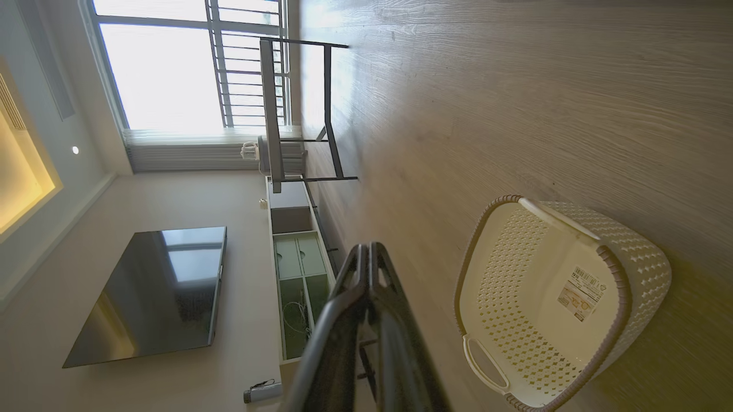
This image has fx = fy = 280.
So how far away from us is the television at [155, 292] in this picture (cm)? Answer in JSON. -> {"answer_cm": 177.3}
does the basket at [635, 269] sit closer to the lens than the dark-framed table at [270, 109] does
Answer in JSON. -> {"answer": true}
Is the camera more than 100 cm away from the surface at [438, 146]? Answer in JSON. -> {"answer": false}
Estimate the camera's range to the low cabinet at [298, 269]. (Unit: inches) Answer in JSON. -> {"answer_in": 67.8}
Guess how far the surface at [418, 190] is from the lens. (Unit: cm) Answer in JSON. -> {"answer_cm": 94.8}
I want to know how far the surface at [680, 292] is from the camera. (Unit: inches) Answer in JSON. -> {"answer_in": 13.0}
